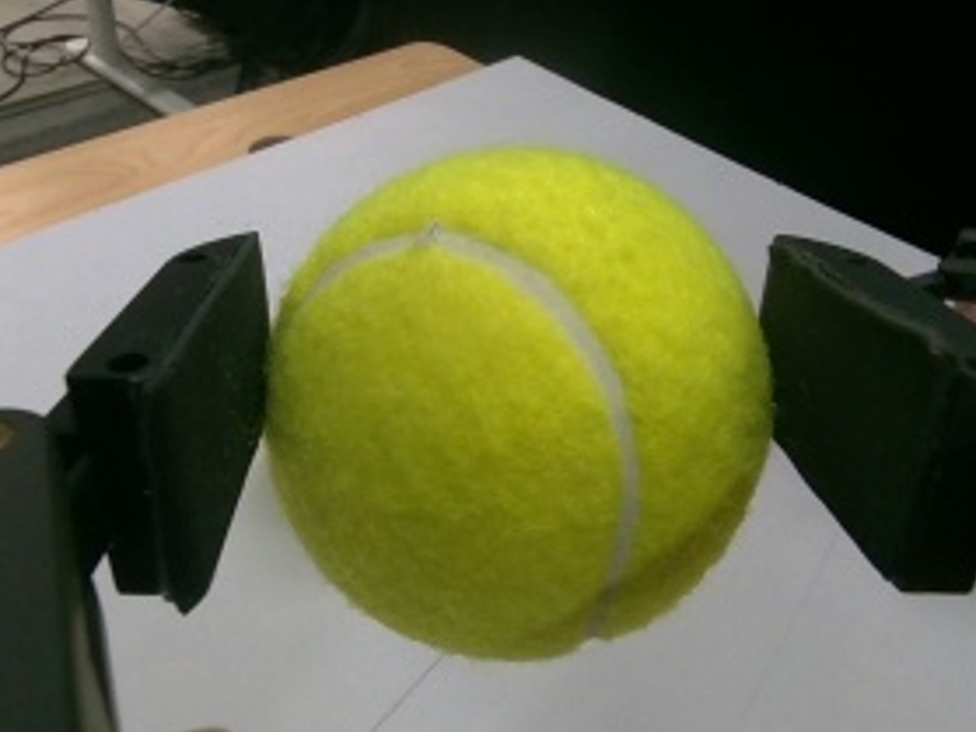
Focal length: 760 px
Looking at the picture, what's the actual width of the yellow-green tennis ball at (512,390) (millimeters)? 66 millimeters
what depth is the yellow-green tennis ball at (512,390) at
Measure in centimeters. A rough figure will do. 8 centimeters
